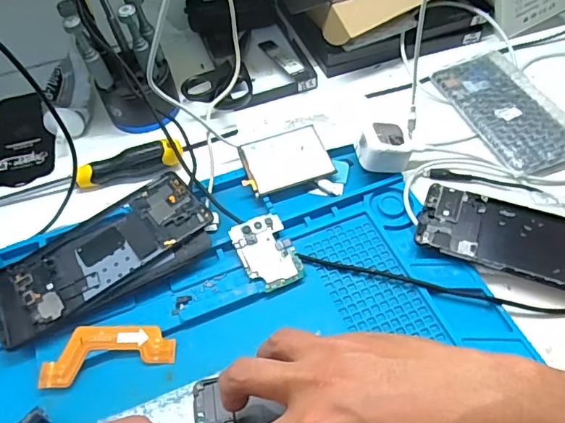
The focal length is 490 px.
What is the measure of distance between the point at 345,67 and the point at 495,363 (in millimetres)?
405

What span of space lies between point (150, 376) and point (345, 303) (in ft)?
0.523

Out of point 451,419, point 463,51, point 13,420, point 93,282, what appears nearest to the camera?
point 451,419

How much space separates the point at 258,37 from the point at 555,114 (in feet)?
1.175

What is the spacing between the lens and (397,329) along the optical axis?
0.376 m

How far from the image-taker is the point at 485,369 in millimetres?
240

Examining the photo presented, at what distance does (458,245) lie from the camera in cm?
40.6

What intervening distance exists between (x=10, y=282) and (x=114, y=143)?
20.9 cm

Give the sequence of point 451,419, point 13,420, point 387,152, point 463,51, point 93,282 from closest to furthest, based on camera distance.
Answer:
point 451,419
point 13,420
point 93,282
point 387,152
point 463,51

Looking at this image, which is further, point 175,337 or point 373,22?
point 373,22

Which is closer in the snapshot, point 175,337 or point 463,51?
point 175,337

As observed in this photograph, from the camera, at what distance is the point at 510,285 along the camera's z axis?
392mm

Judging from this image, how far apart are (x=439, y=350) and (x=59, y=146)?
1.426 ft

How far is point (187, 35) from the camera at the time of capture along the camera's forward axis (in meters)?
0.628

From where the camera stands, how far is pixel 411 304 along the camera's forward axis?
387 mm

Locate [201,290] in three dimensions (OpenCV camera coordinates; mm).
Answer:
(-67, 64, 397)

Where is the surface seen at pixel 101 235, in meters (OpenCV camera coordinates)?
(-0.157, 0.021, 0.423)

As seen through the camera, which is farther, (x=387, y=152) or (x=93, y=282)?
(x=387, y=152)

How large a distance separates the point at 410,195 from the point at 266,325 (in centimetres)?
18.1

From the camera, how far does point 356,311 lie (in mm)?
385

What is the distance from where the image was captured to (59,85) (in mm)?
556

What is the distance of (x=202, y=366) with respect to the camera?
366 millimetres

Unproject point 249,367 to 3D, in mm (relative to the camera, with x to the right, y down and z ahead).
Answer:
(-19, 89, 277)
